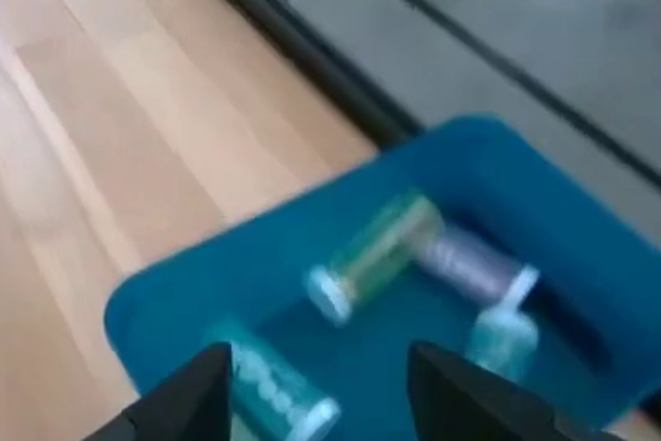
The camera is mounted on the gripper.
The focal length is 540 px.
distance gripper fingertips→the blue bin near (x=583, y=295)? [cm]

17.0 centimetres

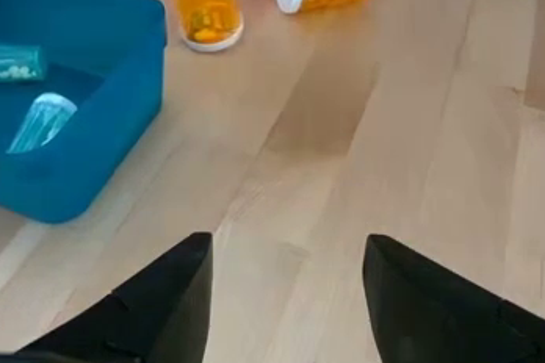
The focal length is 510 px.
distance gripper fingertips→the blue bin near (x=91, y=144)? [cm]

16.7 centimetres

